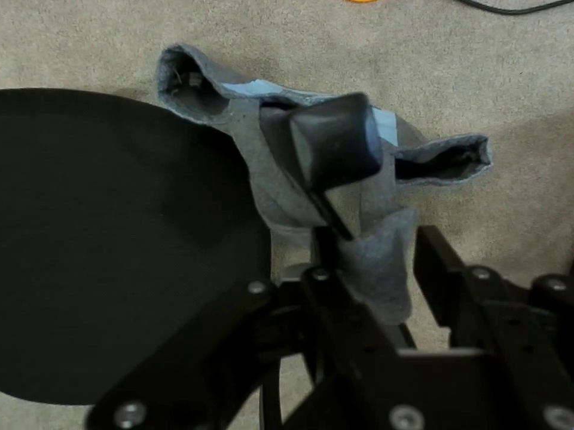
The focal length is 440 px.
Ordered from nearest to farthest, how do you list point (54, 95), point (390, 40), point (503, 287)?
point (503, 287)
point (54, 95)
point (390, 40)

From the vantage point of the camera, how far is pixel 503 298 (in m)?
0.114

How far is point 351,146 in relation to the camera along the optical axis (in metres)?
0.126

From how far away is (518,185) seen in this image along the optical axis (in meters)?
0.988

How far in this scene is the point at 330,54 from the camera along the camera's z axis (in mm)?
948

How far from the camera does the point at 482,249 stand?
3.398 feet

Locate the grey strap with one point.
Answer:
(382, 286)

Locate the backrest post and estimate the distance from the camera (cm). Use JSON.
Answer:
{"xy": [337, 140], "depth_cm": 12.5}

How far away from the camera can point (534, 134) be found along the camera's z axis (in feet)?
3.137

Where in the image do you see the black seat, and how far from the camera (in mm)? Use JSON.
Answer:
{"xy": [95, 239], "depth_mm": 590}

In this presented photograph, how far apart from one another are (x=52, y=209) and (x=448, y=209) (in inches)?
31.88

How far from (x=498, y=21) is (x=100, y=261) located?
35.04 inches

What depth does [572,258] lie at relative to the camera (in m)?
1.022

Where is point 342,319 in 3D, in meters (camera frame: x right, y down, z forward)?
(0.013, 0.023, 0.098)

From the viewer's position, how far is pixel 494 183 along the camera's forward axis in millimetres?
991

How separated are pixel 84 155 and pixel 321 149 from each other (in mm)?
524

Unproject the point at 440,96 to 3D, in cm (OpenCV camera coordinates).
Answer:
(33.7, -26.1, 95.2)

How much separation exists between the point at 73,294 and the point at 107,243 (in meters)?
0.089

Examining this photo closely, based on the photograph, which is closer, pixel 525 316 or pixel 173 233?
pixel 525 316

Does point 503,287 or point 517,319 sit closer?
point 517,319
